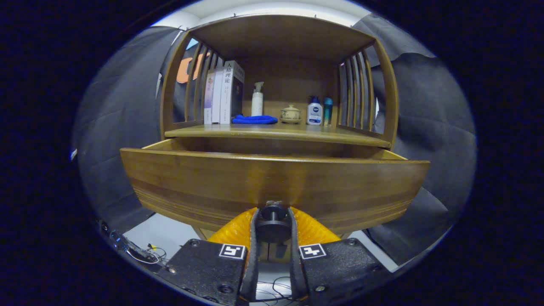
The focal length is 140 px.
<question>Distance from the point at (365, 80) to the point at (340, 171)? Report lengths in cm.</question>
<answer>Approx. 43.4 cm</answer>
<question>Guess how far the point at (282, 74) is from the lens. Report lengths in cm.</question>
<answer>Approx. 49.7 cm</answer>
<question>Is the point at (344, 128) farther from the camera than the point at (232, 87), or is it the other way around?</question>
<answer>The point at (344, 128)</answer>
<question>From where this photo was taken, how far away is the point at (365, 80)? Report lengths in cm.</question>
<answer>Approx. 31.3 cm</answer>
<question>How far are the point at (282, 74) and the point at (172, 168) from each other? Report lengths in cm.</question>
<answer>Approx. 58.1 cm</answer>
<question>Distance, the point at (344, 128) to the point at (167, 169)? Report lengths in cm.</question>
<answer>Approx. 55.3 cm</answer>
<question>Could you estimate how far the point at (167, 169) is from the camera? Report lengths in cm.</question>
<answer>Approx. 12.6 cm</answer>
